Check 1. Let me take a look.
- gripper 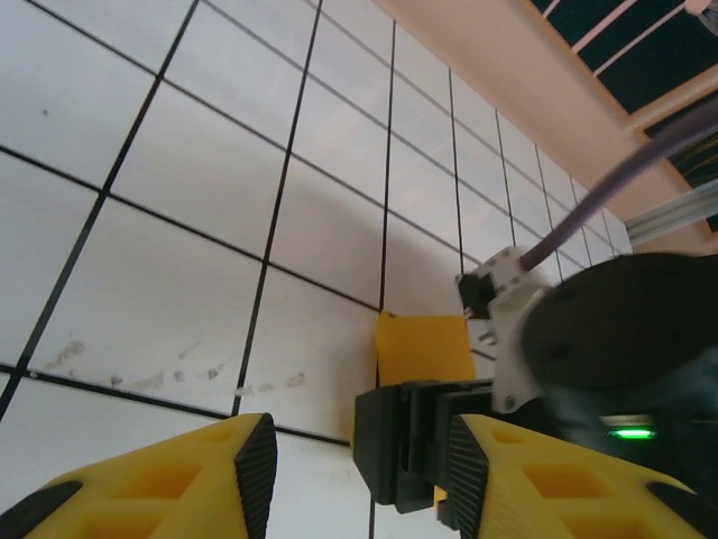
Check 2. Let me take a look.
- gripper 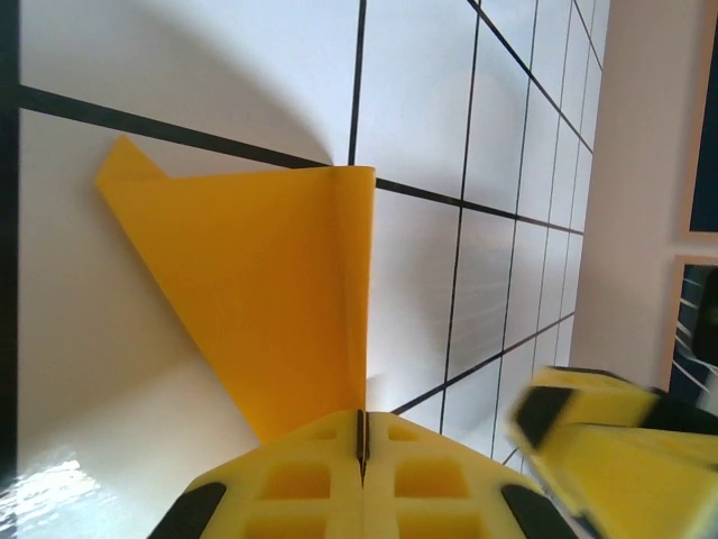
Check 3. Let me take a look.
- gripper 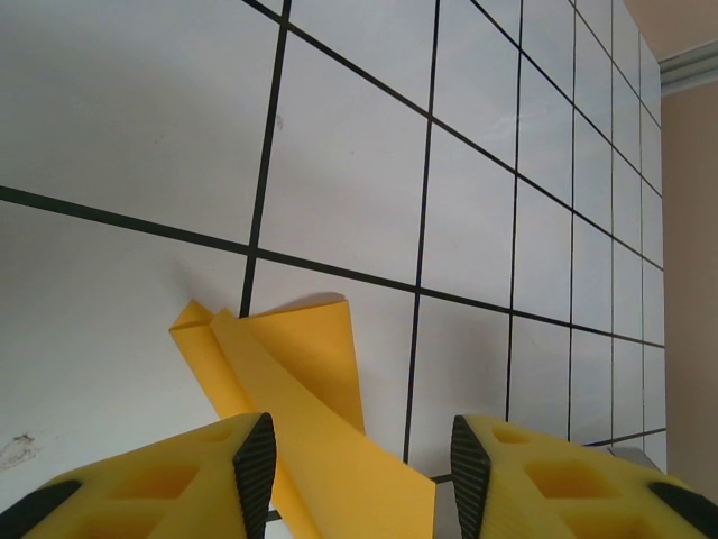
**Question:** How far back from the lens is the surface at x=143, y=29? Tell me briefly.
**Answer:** Maybe 14.9 centimetres.

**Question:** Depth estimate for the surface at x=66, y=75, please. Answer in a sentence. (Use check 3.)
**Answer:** I'd say 13.3 centimetres.

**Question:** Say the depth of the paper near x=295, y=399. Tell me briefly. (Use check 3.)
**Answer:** Looks like 17.3 centimetres.

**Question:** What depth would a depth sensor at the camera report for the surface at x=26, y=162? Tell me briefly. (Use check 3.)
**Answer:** Maybe 12.5 centimetres.

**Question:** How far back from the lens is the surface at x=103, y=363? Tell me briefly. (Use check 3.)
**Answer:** Around 13.5 centimetres.

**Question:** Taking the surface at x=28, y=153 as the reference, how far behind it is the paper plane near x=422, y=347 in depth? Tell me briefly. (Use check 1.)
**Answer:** About 10.5 centimetres.

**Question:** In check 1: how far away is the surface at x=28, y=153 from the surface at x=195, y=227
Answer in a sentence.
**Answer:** The distance is about 8.9 centimetres.

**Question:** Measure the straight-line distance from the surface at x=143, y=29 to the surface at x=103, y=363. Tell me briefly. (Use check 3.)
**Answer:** ~11.1 centimetres

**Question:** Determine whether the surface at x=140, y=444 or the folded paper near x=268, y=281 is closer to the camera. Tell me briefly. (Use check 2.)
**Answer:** Should be the surface at x=140, y=444.

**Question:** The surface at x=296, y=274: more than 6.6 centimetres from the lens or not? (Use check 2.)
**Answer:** yes

